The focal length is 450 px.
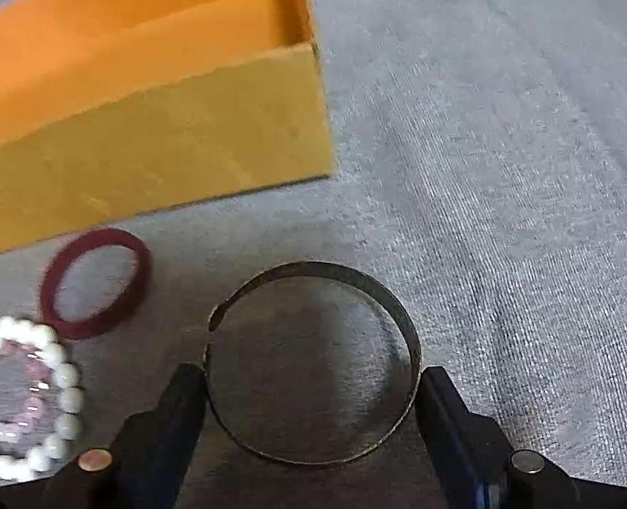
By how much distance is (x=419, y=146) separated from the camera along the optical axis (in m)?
0.186

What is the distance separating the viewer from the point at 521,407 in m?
0.125

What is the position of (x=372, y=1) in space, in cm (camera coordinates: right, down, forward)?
(3.9, -16.5, 25.8)

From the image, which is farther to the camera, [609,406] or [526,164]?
[526,164]

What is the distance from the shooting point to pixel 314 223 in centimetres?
17.2

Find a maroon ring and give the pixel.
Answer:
[97, 280]

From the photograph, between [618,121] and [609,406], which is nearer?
[609,406]

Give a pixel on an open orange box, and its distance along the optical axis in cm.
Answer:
[122, 155], 15.4 cm

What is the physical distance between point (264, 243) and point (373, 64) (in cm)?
11.9

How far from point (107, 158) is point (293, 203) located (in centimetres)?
7.5

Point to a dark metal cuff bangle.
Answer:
[312,362]

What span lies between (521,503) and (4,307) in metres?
0.209

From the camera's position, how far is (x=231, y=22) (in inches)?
10.48

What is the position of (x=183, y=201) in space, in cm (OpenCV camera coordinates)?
(-5.4, -2.2, 18.0)

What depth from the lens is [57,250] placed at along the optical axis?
0.600 feet

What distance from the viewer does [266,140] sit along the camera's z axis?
160 mm

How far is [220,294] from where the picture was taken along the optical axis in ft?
0.527

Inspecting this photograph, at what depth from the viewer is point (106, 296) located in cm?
16.6

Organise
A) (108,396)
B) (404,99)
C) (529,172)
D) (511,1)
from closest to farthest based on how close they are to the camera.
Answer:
(108,396), (529,172), (404,99), (511,1)

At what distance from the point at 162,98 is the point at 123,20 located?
21.5 cm
